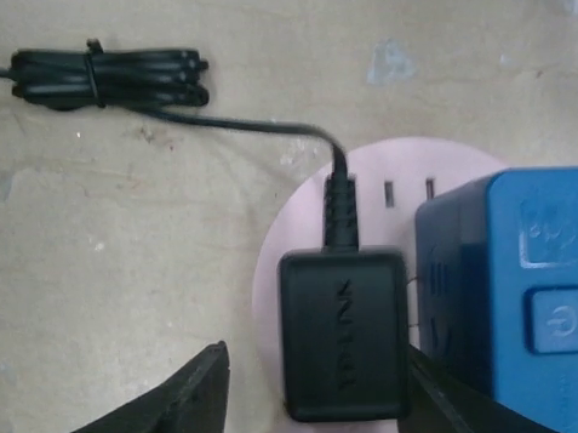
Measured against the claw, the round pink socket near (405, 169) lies right.
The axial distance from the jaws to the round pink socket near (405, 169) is 70 millimeters.
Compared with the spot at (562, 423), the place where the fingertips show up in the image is higher.
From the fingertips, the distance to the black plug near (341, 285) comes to 36 millimeters.
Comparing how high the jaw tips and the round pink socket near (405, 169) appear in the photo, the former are lower.
